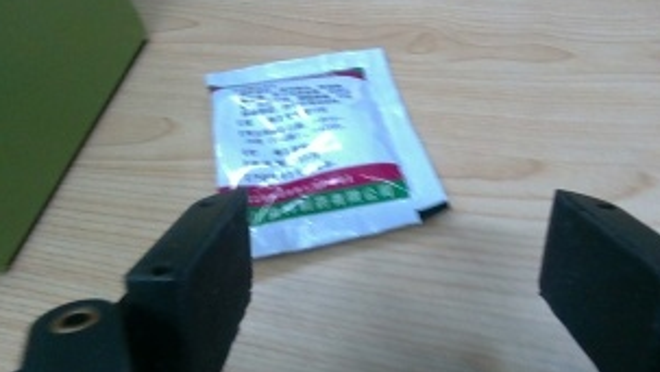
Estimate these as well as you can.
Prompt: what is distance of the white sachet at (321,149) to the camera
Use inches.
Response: Its depth is about 6.2 inches.

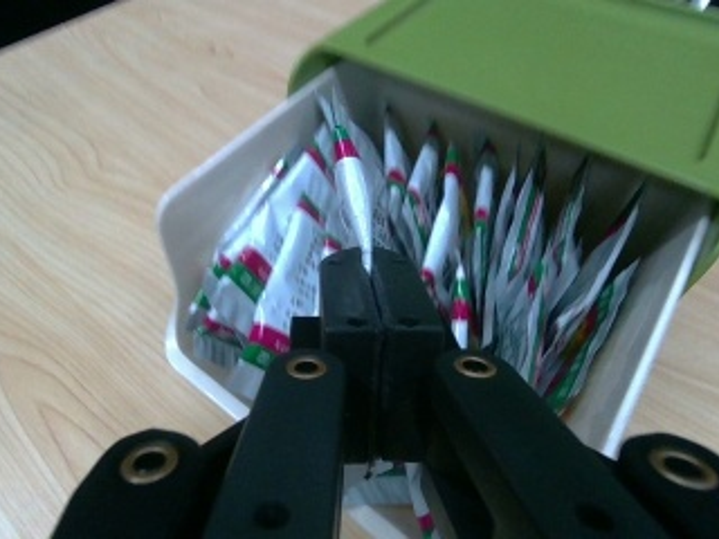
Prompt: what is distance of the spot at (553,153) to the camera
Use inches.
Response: Its depth is about 7.7 inches.

